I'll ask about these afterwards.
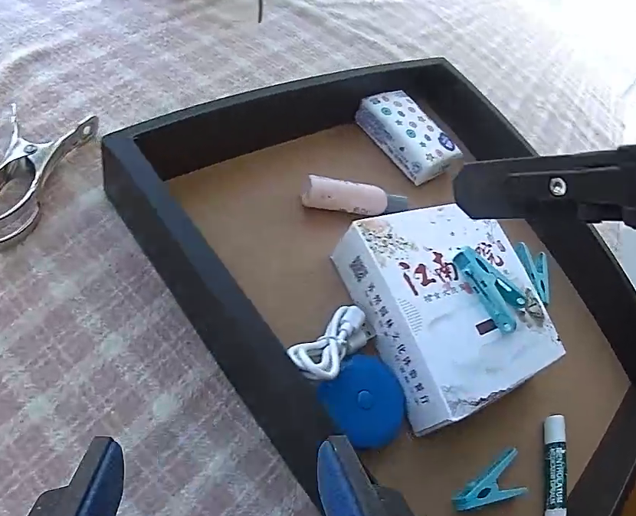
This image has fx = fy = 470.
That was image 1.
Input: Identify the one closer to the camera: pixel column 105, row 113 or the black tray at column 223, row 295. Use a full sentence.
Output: Between pixel column 105, row 113 and the black tray at column 223, row 295, the lens is nearest to the black tray at column 223, row 295.
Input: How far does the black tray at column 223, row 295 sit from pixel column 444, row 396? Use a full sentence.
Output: In the real scene, pixel column 444, row 396 and the black tray at column 223, row 295 are separated by 12 cm, point to point.
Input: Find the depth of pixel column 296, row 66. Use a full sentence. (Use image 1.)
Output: Pixel column 296, row 66 lies at roughly 39 cm from the camera.
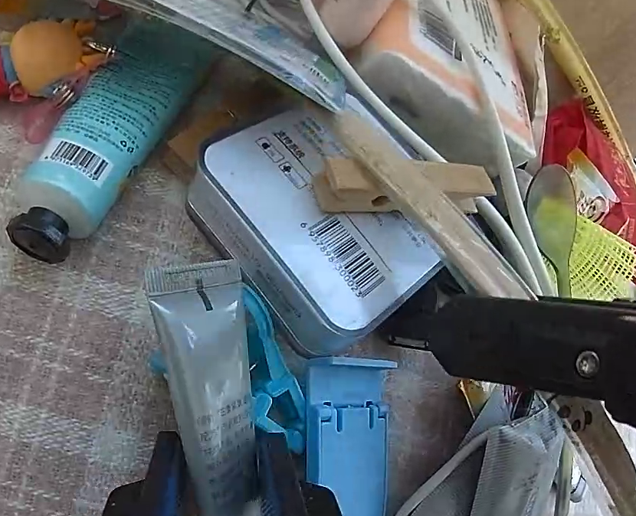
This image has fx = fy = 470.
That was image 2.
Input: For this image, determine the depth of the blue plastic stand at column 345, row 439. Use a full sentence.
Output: The blue plastic stand at column 345, row 439 is at a depth of 13 cm.
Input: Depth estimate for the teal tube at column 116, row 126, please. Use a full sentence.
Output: From where the picture was taken, the teal tube at column 116, row 126 is about 12 cm away.
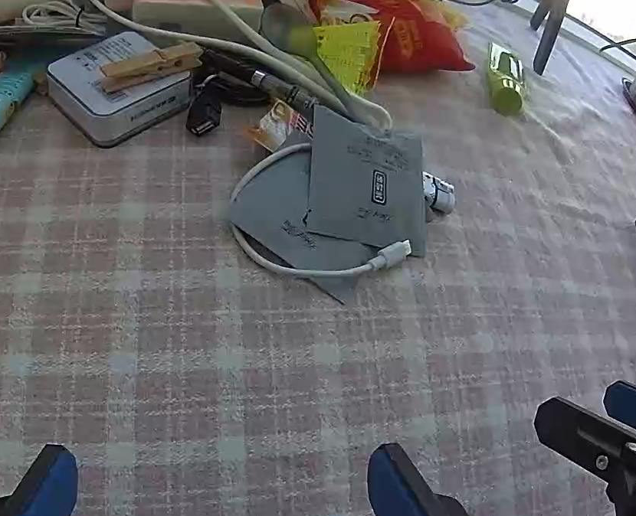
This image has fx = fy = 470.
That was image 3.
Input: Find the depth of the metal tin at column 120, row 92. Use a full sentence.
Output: The metal tin at column 120, row 92 sits 22 cm from the camera.
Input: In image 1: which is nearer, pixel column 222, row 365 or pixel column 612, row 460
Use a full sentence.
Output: Comparing pixel column 222, row 365 with pixel column 612, row 460, the nearer to the camera is pixel column 222, row 365.
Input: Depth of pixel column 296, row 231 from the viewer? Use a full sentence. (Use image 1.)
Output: Relative to the camera, pixel column 296, row 231 sits at a depth of 29 cm.
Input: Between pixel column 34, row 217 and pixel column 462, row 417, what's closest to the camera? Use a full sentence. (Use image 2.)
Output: Out of pixel column 34, row 217 and pixel column 462, row 417, closest to the camera is pixel column 34, row 217.
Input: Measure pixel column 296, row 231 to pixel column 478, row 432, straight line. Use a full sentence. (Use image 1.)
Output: distance from pixel column 296, row 231 to pixel column 478, row 432 is roughly 17 cm
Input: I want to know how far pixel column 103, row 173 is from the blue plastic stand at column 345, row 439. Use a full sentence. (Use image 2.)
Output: Taking depth into account, pixel column 103, row 173 and the blue plastic stand at column 345, row 439 are 10 cm apart.
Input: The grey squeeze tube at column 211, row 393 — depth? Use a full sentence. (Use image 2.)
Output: The z-distance from the camera to the grey squeeze tube at column 211, row 393 is 9 cm.
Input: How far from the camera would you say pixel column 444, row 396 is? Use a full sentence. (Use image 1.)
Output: Pixel column 444, row 396 appears at a camera distance of 22 cm.
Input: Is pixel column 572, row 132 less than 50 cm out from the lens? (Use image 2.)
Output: Yes
